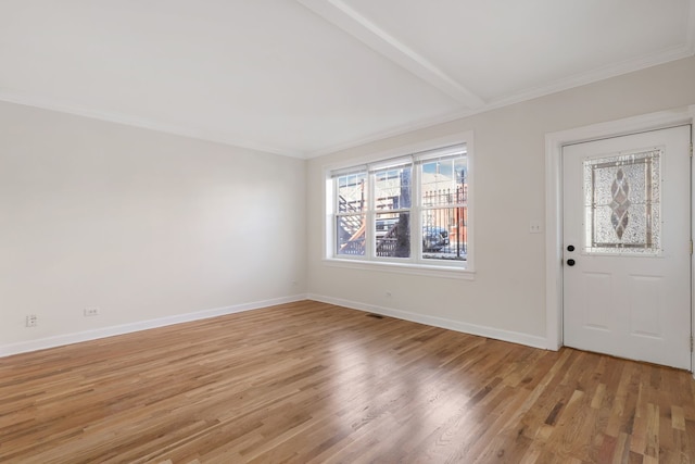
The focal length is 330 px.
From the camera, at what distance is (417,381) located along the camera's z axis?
2697mm

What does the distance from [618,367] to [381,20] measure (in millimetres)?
3459

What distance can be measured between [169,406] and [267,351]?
1.17 metres

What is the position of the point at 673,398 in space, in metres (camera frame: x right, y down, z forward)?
(2.34, 1.19, 2.37)

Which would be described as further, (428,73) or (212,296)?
(212,296)

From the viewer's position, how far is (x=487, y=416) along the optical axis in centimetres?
217

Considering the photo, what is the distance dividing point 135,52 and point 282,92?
130 cm

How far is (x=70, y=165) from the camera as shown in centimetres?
374

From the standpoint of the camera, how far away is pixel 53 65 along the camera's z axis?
2.89 meters

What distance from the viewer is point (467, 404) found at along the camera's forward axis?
2.33 metres

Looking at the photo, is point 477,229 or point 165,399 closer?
point 165,399

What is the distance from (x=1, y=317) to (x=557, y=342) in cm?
565

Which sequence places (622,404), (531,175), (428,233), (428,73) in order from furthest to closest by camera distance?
1. (428,233)
2. (531,175)
3. (428,73)
4. (622,404)

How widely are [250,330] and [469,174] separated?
331cm

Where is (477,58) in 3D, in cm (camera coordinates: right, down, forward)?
(110, -148, 281)

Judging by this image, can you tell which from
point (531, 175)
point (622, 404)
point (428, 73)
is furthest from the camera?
point (531, 175)

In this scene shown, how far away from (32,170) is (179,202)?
1497 mm

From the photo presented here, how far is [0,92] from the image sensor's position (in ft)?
10.9

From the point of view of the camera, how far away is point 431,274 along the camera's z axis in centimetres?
433

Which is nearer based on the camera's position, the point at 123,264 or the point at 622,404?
the point at 622,404

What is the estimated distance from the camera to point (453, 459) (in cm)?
178

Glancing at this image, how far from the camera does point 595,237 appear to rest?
10.6 ft

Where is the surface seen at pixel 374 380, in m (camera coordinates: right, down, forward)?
(0.22, 1.23, 2.73)
